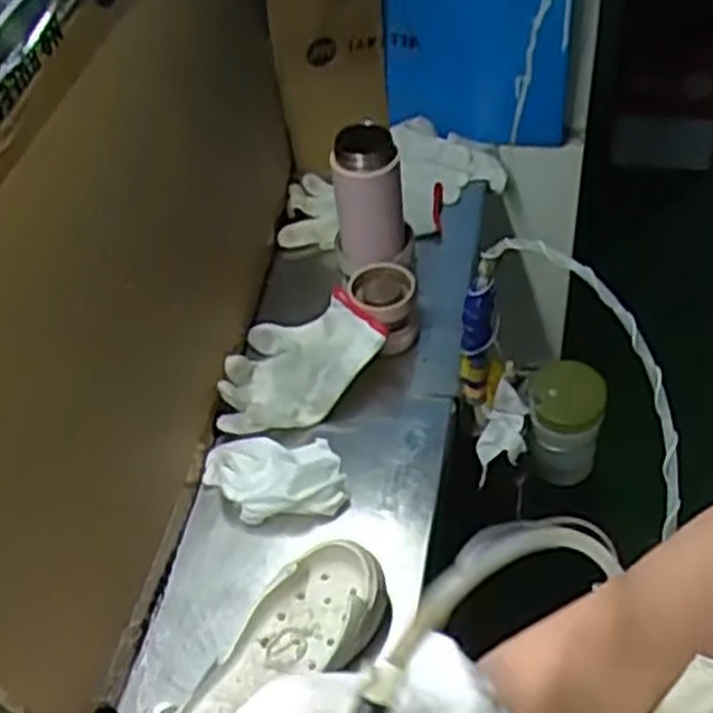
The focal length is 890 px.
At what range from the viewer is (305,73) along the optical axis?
1014 millimetres

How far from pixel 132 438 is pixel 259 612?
0.693 ft

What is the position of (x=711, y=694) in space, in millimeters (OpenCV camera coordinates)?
(110, 105, 267)

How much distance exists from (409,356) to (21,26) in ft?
1.582

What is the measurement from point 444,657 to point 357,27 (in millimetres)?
845

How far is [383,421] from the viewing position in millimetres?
858

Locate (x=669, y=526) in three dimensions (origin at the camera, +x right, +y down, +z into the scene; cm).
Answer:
(20.5, 11.1, 56.9)

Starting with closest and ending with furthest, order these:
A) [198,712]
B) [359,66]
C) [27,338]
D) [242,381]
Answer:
[198,712] → [27,338] → [242,381] → [359,66]

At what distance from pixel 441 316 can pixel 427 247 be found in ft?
0.366

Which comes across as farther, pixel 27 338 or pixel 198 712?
pixel 27 338

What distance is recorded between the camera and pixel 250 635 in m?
0.675

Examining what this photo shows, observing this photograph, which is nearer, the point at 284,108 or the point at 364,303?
the point at 364,303

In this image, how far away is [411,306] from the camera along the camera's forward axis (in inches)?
34.55

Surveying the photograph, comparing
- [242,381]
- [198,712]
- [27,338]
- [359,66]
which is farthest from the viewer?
[359,66]

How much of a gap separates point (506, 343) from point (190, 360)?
475 mm

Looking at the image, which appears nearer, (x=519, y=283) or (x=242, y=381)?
(x=242, y=381)

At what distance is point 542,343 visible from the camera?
3.859 ft

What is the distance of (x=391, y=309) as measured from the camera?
86.5 centimetres

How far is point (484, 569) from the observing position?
0.265 m

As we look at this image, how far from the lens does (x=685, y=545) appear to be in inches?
13.32

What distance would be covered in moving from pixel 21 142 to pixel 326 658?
41.4 cm

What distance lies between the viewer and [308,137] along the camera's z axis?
107.8 cm

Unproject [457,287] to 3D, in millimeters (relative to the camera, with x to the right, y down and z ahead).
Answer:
(114, -78, 1002)
